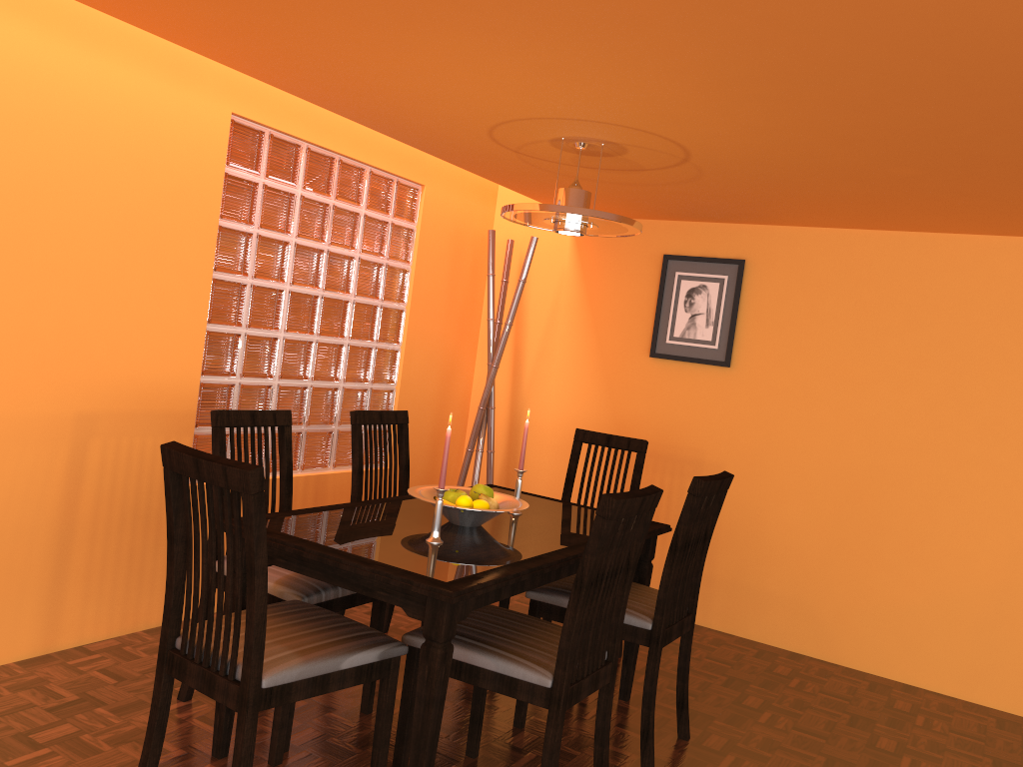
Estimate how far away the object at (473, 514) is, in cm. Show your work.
Endpoints: (410, 495), (525, 500)
Physical size ~ 31.7 cm
Size in the image = sqrt((525 - 410)**2 + (500 - 495)**2) = 115 px
Focal length ~ 890 px
Depth = focal length * physical size / size in the image = 890 * 31.7 / 115 = 245.3 cm
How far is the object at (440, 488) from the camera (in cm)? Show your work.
Endpoints: (450, 414), (437, 550)
Physical size ~ 33.5 cm
Size in the image = sqrt((450 - 437)**2 + (550 - 414)**2) = 137 px
Depth = focal length * physical size / size in the image = 890 * 33.5 / 137 = 217.6 cm
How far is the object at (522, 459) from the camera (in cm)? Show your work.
Endpoints: (528, 409), (519, 499)
Physical size ~ 27.4 cm
Size in the image = sqrt((528 - 519)**2 + (499 - 409)**2) = 90 px
Depth = focal length * physical size / size in the image = 890 * 27.4 / 90 = 271.0 cm
